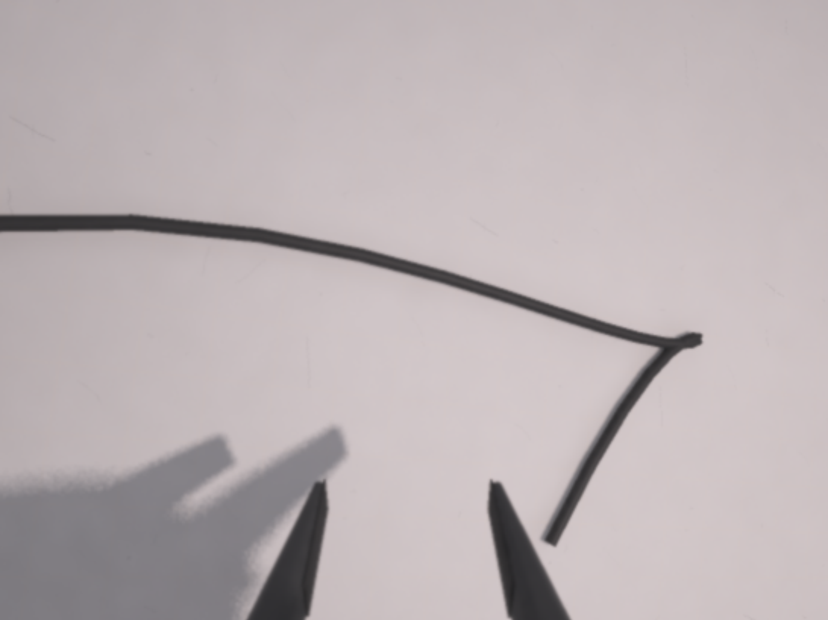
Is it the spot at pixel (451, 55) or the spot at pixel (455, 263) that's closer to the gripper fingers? Nearer: the spot at pixel (455, 263)
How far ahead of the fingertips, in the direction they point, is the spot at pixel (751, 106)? 18.0 cm or so.
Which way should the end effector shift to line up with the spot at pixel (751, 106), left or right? My answer: right.
